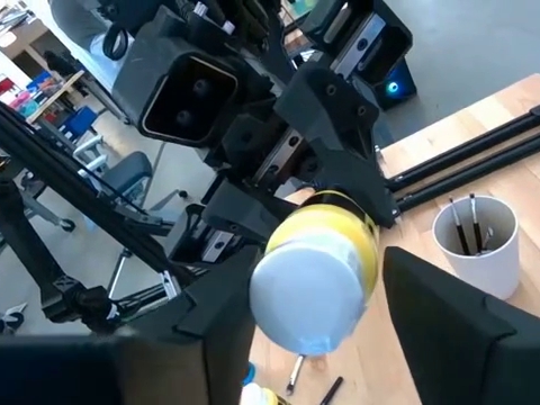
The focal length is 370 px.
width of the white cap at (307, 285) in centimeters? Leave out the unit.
2.6
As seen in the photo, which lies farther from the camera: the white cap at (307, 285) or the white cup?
white cup
